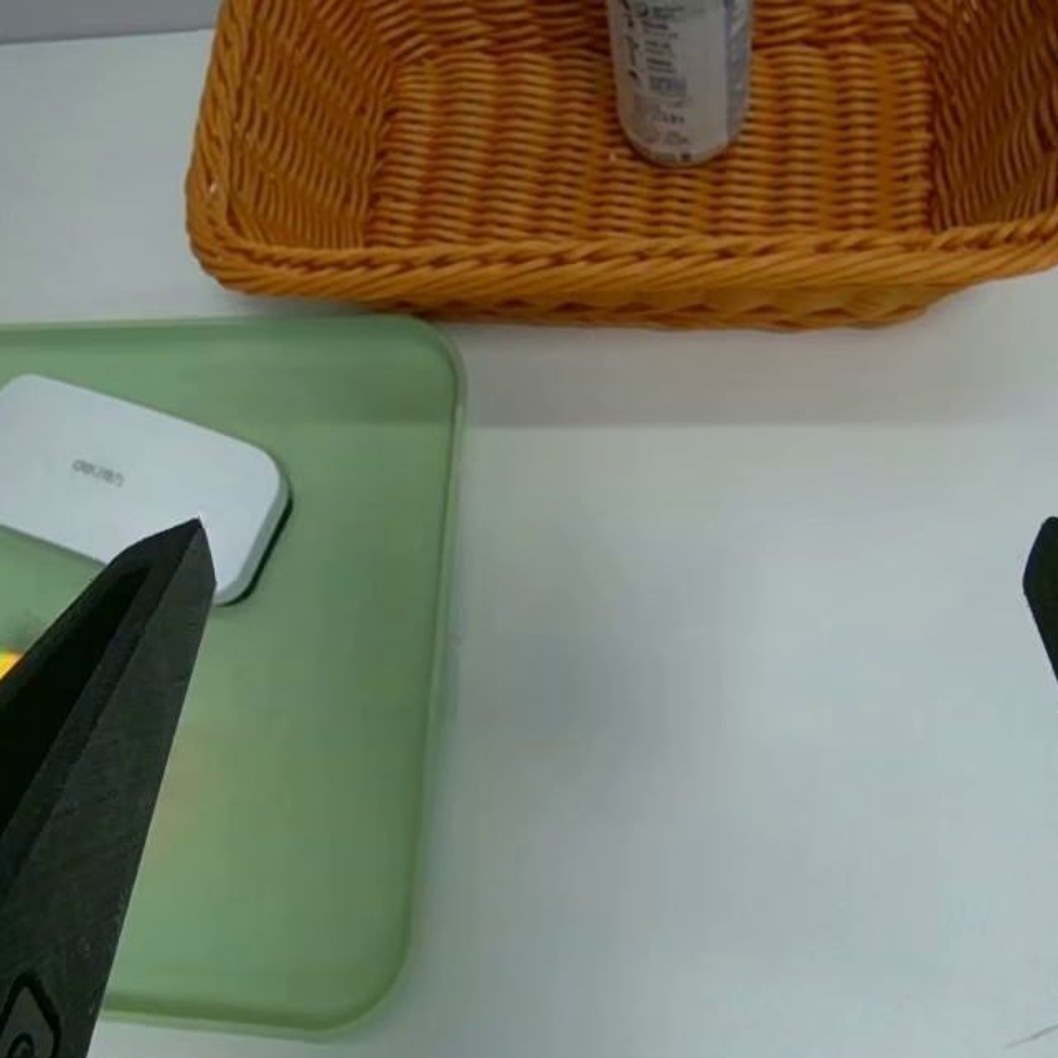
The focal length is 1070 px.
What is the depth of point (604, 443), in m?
0.41
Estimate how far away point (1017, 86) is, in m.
0.36
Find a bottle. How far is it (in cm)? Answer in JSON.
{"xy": [665, 76], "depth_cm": 37.5}
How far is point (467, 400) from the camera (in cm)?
42.2
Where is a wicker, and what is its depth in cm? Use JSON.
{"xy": [423, 179], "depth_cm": 44.5}
